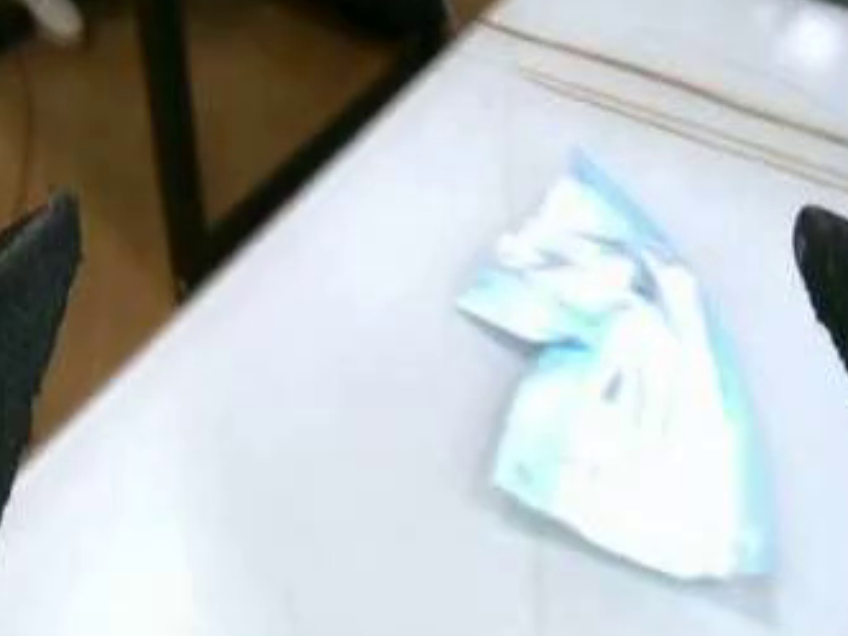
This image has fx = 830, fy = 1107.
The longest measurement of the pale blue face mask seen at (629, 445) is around 0.156 m.
